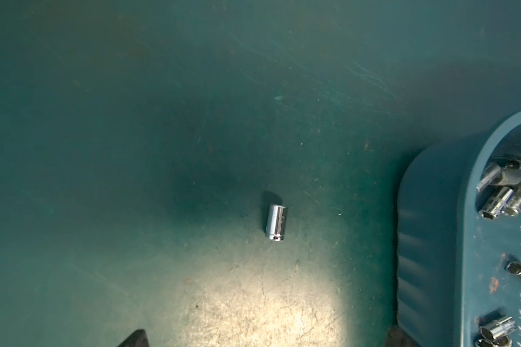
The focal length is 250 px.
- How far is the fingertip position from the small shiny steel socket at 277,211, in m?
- Roughly 0.068 metres.
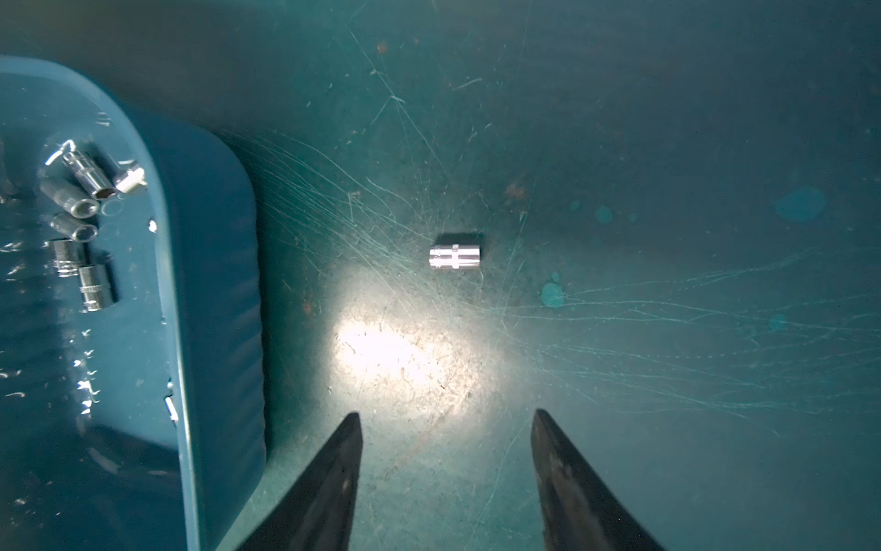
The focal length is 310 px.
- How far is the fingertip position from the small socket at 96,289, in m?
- Roughly 0.235 metres.
